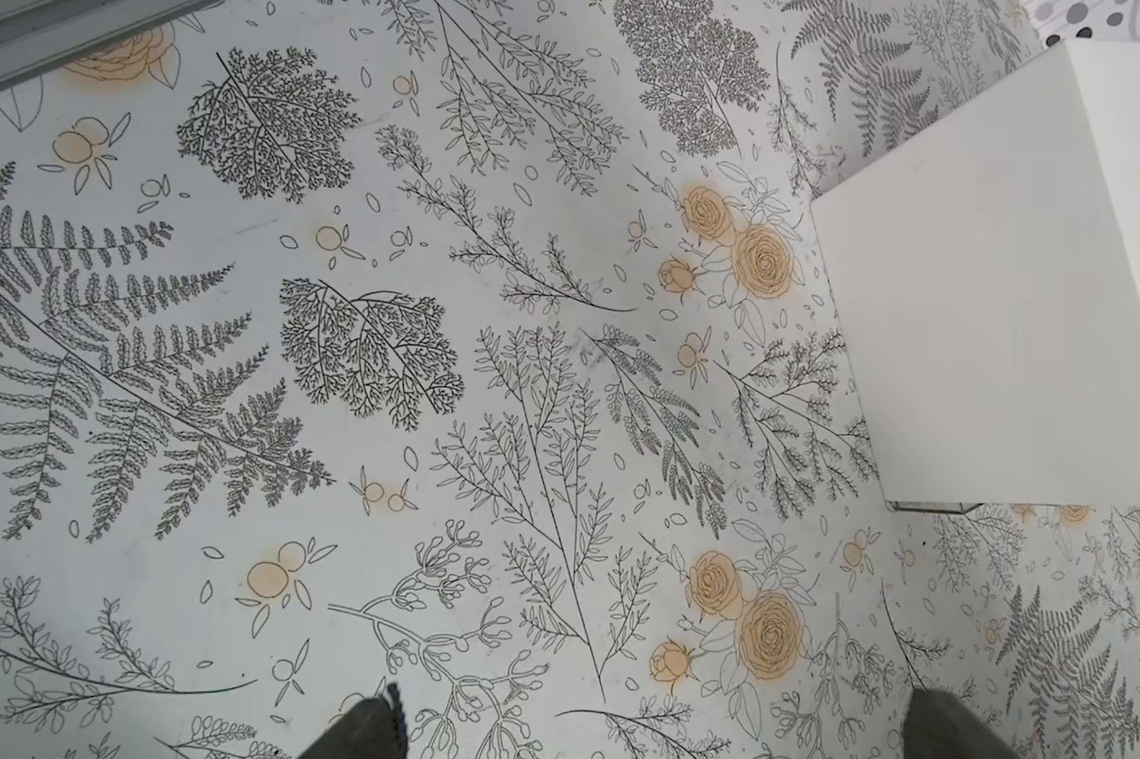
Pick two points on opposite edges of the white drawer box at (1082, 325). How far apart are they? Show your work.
Physical size ~ 16.5 cm
Edge pixels: (1012, 73), (1133, 506)
Size in the image = sqrt((1133 - 1012)**2 + (506 - 73)**2) = 450 px
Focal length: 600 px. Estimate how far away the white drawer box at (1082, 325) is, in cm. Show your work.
Depth = focal length * physical size / size in the image = 600 * 16.5 / 450 = 22.0 cm
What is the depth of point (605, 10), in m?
0.31
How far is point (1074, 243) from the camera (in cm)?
22.9
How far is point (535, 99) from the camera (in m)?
0.28
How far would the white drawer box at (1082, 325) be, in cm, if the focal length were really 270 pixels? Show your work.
Depth = focal length * physical size / size in the image = 270 * 16.5 / 450 = 9.9 cm
